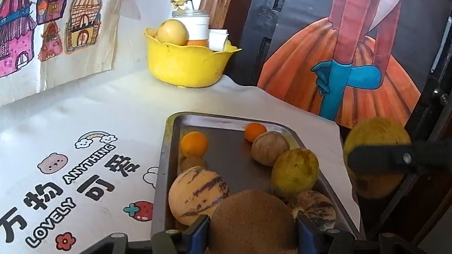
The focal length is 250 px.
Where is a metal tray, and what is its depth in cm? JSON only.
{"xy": [242, 173], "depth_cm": 30.7}
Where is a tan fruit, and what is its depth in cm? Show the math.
Pixel: (267, 147)
Edge pixels: (255, 160), (281, 134)
Apparent size = sqrt((281 - 255)^2 + (160 - 134)^2) = 37 px
Actual size: about 4.9 cm
Distance = focal length * actual size / apparent size = 250 * 4.9 / 37 = 33.1 cm
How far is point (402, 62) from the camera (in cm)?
73.9
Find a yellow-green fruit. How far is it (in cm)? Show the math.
Pixel: (296, 170)
Edge pixels: (271, 174), (318, 174)
Apparent size = 318 - 271 = 47 px
Actual size: about 5.3 cm
Distance = focal length * actual size / apparent size = 250 * 5.3 / 47 = 28.2 cm
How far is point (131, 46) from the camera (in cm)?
46.0
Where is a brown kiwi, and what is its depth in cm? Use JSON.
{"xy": [253, 234], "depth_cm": 12.0}
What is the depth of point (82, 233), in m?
0.166
